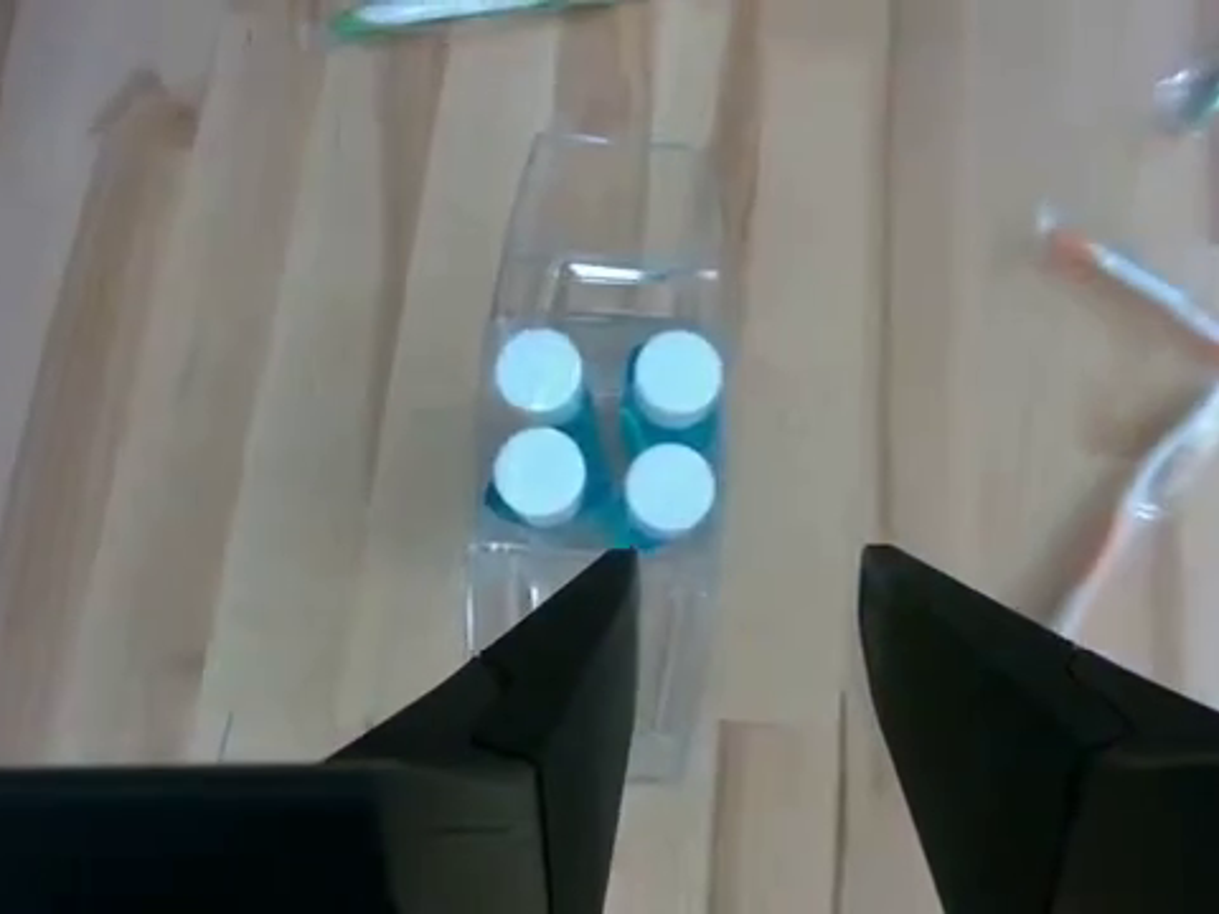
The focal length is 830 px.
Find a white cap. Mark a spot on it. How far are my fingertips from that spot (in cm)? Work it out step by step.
Where the fingertips would meet: pixel (766, 594), depth ≈ 10.9 cm
White cap: pixel (542, 473), depth ≈ 21.0 cm
Ahead = object depth - fingertip depth = 21.0 - 10.9 = 10.1 cm
Right of the fingertips ≈ -4.7 cm
Down from the fingertips ≈ -1.3 cm
Total distance = √(ahead² + right² + down²) = √(10.1² + (-4.7)² + (-1.3)²) = 11.2 cm
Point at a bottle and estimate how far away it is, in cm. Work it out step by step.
Location: (676, 366)
Edges: (670, 442), (677, 331)
Size in pixels = √((677 - 670)² + (442 - 331)²) = 111 px
Physical size ≈ 2.9 cm
Distance = focal length × physical size / size in pixels = 830 × 2.9 / 111 = 21.7 cm
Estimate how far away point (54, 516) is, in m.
0.285
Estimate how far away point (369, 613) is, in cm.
28.8
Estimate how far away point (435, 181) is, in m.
0.324
